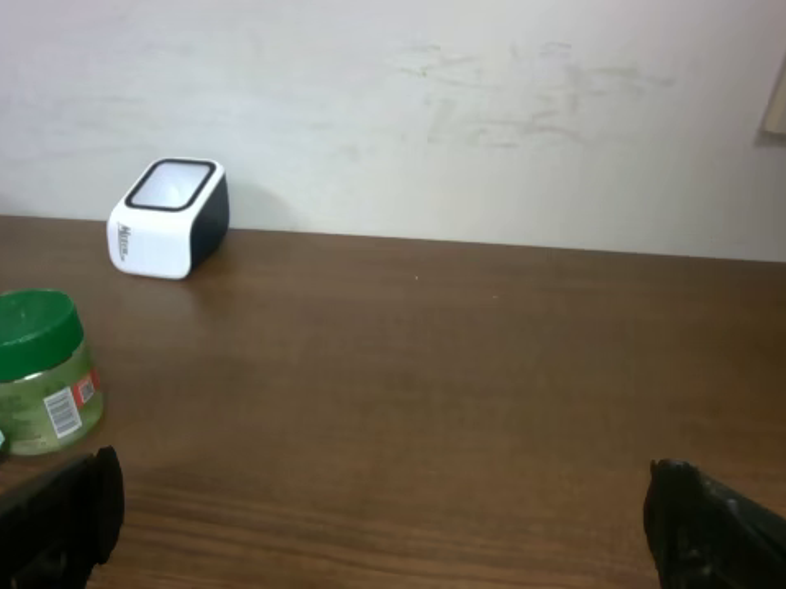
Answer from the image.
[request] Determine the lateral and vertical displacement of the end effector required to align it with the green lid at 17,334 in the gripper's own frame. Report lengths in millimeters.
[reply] 198 to the left / 72 down
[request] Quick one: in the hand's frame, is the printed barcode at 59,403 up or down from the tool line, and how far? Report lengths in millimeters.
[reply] 119 down
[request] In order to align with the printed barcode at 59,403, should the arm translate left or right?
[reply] left
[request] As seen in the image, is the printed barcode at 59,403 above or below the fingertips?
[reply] above
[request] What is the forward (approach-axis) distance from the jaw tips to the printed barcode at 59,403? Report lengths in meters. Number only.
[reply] 0.185
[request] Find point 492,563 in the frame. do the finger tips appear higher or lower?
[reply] higher
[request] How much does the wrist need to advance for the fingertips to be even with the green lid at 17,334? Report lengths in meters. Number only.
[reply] 0.184
